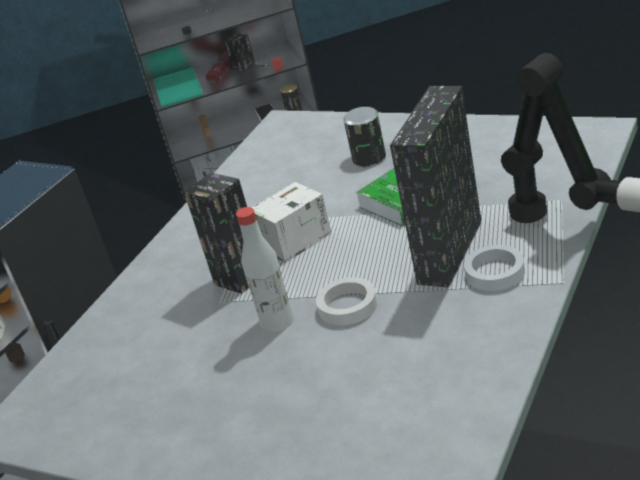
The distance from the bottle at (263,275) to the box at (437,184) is 0.33m.
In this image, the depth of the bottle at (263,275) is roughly 1.71m.
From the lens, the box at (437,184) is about 1.69m away.
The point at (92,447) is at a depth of 1.62m.
